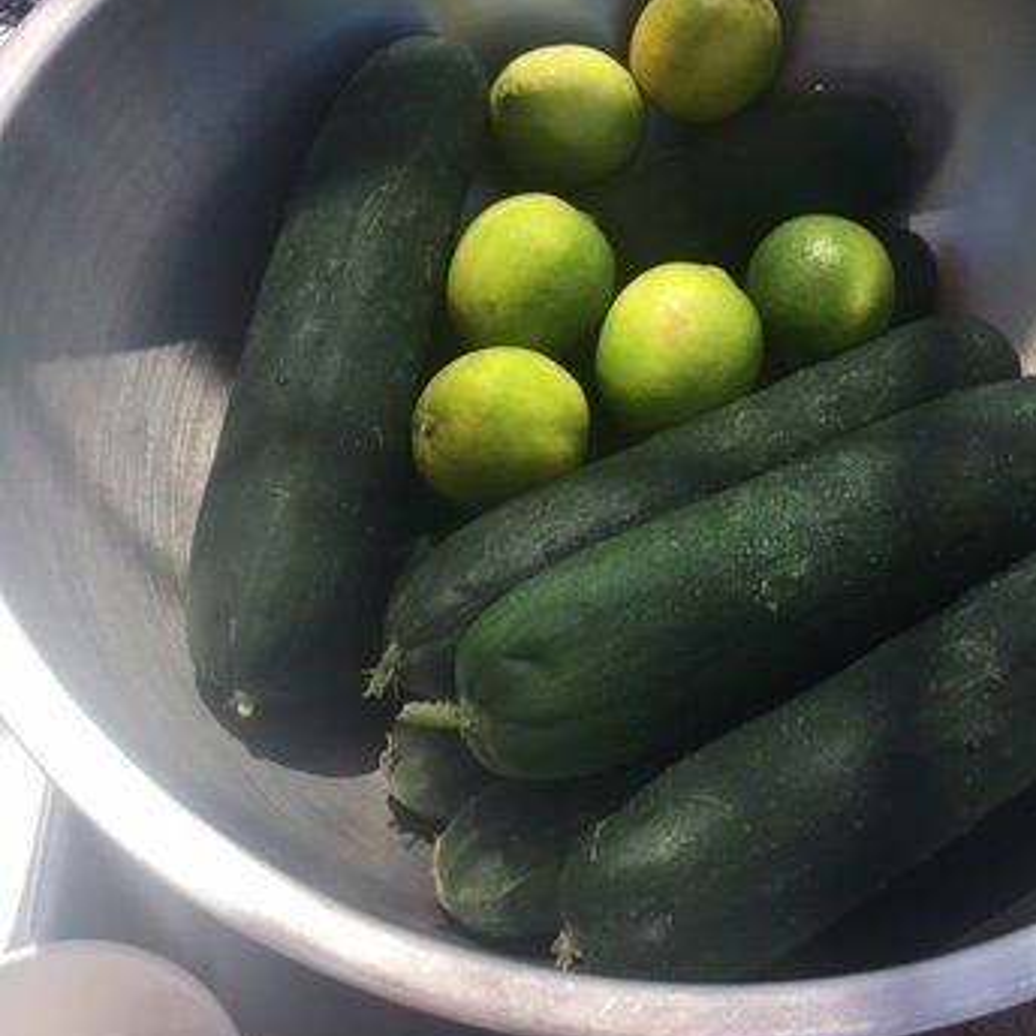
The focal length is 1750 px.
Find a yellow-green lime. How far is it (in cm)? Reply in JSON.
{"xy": [498, 426], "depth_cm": 53.2}
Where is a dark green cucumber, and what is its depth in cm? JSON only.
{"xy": [911, 745], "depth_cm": 46.6}
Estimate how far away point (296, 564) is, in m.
0.500
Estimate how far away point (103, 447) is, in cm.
52.9
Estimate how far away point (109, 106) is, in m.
0.547
